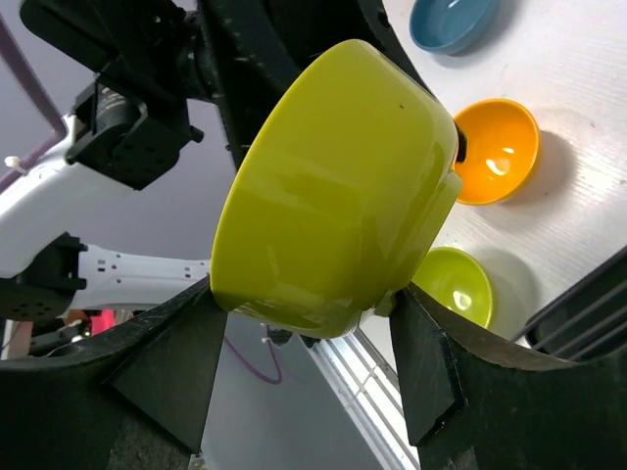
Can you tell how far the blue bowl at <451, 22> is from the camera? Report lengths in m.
I'd say 0.502 meters.
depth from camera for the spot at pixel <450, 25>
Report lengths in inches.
It's 19.8 inches away.
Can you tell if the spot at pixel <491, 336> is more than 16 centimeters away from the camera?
no
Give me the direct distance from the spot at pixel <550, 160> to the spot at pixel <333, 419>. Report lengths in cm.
My estimate is 44.7 centimeters.
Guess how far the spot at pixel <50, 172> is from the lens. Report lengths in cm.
About 28.3 centimeters.
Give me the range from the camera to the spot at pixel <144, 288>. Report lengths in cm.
Its depth is about 48.0 centimeters.
